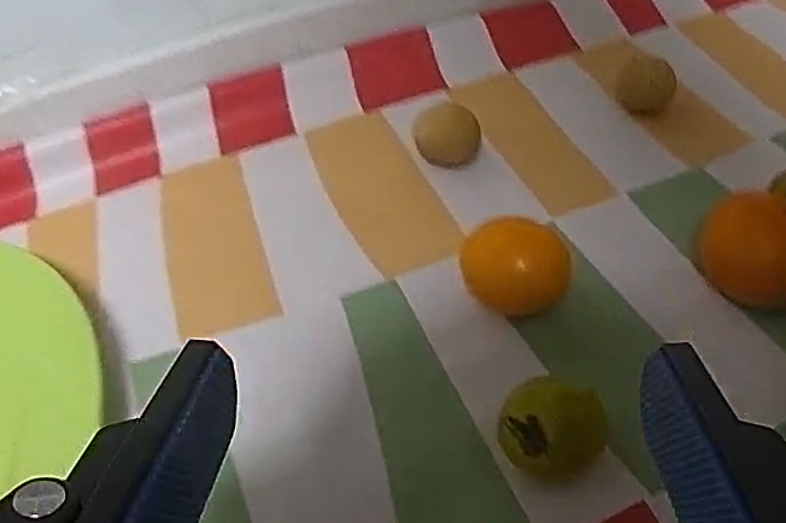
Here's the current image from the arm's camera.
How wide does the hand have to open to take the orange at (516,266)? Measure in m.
about 0.034 m
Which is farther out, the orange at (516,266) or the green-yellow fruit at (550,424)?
the orange
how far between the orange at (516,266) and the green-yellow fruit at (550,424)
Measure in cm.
about 5.9 cm
